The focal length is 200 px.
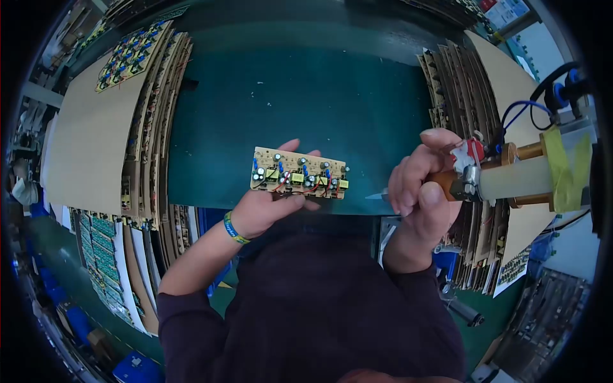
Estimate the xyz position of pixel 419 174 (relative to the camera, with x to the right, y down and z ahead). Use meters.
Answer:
(0.092, -0.012, 0.140)

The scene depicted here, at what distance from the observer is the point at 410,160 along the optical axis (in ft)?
0.48

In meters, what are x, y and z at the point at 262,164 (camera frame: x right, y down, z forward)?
(-0.059, -0.034, 0.262)

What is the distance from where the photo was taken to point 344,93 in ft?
1.11

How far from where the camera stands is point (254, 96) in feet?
1.09

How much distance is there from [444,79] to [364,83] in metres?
0.17

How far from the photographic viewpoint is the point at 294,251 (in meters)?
0.38

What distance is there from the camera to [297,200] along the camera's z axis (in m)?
0.26

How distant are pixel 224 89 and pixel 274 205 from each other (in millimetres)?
256

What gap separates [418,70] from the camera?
34.6cm

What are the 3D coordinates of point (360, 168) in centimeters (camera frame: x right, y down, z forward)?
(9.8, -3.7, 34.5)

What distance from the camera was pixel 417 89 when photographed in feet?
1.13

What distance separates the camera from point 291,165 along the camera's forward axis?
0.899ft

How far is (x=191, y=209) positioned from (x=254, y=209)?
0.63 metres

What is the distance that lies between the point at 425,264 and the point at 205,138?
18.10 inches

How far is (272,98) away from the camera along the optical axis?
1.099ft
